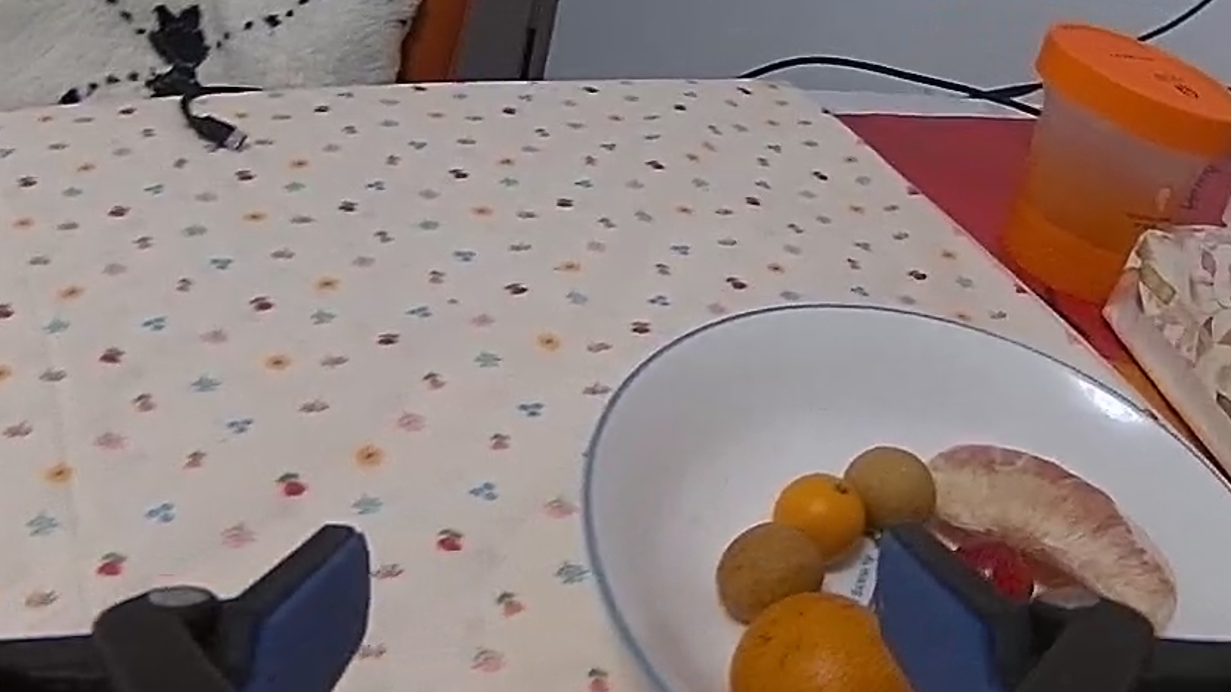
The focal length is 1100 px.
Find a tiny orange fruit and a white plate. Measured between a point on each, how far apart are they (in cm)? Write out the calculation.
Tiny orange fruit: pixel (823, 508), depth: about 28.0 cm
White plate: pixel (773, 395), depth: about 32.2 cm
Gap across the image: about 2.7 cm
Depth gap = 32.2 - 28.0 = 4.2 cm
Distance = sqrt(gap across the image^2 + depth gap^2) = sqrt(2.7^2 + 4.2^2) = 5.0 cm
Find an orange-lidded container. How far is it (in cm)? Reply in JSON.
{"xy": [1134, 122], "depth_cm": 42.6}
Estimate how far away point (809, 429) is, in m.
0.32
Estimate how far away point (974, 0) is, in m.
1.09
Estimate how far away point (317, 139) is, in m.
0.45
